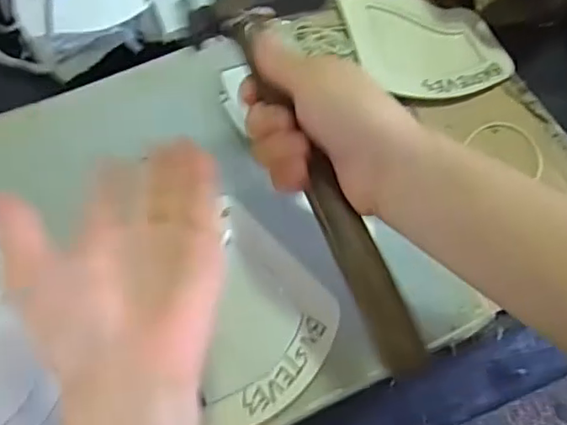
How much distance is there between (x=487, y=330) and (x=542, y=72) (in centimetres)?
26.2

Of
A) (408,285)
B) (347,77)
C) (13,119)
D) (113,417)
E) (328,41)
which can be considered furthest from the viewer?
(328,41)

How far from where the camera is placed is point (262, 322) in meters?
0.35

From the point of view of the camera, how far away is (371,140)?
290mm

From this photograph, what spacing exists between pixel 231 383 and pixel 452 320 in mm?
138

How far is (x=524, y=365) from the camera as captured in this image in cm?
39.9

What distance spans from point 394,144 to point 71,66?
1.079 ft

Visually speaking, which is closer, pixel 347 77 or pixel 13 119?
pixel 347 77

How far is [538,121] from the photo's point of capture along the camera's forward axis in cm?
45.8

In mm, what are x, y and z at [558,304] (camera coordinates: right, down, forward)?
(127, 43, 275)

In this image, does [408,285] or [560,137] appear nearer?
[408,285]

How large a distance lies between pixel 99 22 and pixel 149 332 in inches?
12.54

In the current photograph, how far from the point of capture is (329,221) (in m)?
0.31

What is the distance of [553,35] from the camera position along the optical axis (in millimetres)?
527

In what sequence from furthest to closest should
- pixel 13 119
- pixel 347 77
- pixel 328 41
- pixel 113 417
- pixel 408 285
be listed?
pixel 328 41
pixel 13 119
pixel 408 285
pixel 347 77
pixel 113 417

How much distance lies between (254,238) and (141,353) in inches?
6.27

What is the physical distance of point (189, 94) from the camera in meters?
0.47

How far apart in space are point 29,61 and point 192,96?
0.485 feet

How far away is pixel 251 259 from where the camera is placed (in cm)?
37.1

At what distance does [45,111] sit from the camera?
435 mm

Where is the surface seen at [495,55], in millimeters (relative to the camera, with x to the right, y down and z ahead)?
(171, -126, 484)

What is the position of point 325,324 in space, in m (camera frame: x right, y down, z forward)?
(0.025, 0.068, 0.352)

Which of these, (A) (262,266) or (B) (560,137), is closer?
(A) (262,266)
